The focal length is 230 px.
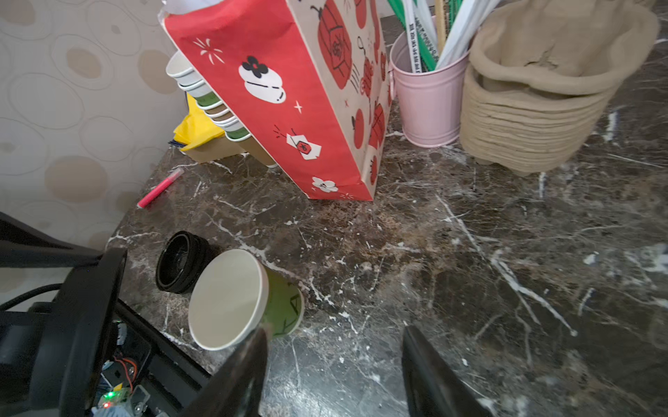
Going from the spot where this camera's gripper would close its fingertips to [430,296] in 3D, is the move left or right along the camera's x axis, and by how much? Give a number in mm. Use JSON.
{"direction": "right", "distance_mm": 107}

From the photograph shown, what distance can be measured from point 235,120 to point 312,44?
8.60 inches

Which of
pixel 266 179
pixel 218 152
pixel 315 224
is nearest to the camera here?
pixel 315 224

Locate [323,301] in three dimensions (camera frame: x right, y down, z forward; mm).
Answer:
(-13, 113, 302)

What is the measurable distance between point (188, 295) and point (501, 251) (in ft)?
1.502

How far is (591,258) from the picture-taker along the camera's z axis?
0.724 ft

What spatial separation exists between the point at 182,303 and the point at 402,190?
0.395 metres

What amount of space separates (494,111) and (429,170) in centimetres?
12.1

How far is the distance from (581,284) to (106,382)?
0.629 metres

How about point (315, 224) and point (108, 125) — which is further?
point (108, 125)

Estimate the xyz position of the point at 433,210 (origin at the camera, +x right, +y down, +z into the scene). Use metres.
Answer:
(0.128, 0.004, 0.297)

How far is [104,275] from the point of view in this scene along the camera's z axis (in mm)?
126

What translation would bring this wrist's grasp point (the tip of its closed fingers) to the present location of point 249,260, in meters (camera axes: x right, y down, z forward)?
(-0.084, -0.002, 0.137)

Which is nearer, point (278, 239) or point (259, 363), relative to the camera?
point (259, 363)

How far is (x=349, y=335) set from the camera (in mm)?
272

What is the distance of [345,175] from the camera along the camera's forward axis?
0.283m

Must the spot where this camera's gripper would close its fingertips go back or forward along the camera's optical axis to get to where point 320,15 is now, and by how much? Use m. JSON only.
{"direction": "forward", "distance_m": 0.069}

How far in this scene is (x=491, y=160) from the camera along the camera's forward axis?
0.251 metres

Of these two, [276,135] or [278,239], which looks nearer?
[276,135]

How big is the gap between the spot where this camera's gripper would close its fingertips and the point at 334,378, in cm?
20.8

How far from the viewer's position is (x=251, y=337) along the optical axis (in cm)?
8.4

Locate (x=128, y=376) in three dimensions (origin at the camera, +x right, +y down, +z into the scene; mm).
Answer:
(-309, 238, 353)

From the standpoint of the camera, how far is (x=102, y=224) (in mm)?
603

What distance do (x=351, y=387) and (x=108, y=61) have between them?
32.95 inches

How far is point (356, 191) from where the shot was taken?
31.5 centimetres

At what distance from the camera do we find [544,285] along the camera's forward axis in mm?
226

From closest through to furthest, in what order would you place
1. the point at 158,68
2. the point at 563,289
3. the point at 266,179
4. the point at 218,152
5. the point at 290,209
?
the point at 563,289 → the point at 290,209 → the point at 266,179 → the point at 218,152 → the point at 158,68
